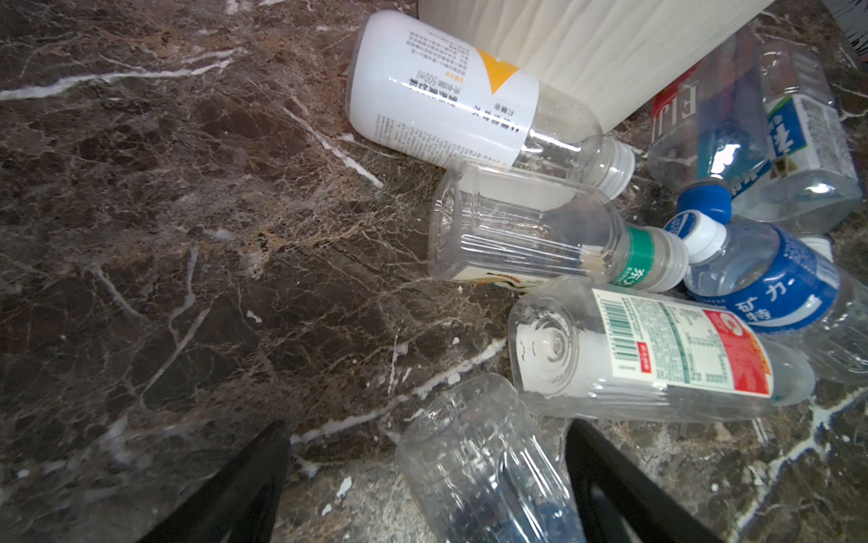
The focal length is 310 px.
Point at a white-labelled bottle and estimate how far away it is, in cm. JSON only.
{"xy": [441, 102], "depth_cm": 16.5}
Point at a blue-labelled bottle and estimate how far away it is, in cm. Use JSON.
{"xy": [755, 272], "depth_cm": 19.9}
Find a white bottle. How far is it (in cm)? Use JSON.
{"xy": [613, 353], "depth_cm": 13.1}
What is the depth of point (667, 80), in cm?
21.2
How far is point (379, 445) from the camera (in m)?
0.165
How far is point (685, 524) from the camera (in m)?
0.059
